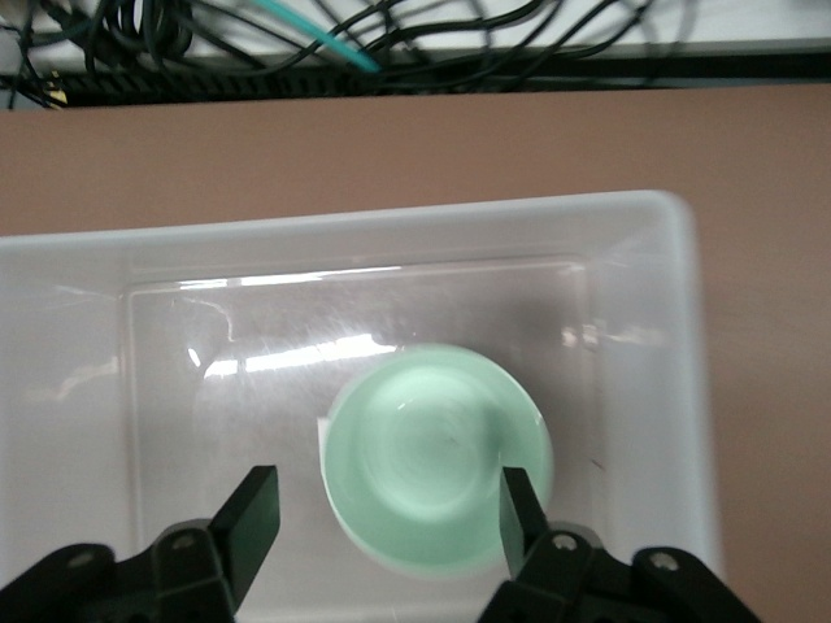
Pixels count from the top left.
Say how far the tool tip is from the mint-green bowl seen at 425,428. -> 14.8 centimeters
